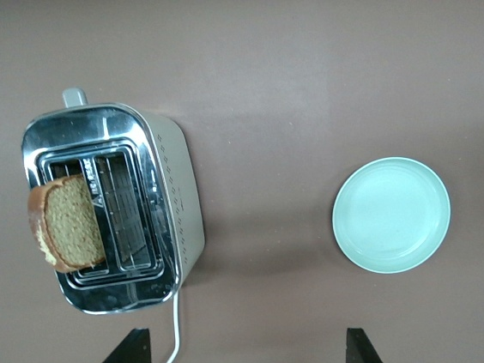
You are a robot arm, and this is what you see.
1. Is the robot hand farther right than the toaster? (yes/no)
Yes.
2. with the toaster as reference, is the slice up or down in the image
down
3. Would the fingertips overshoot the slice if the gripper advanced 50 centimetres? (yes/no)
Yes.
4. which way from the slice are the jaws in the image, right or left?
right
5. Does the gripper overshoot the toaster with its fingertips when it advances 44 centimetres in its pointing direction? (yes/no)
Yes.
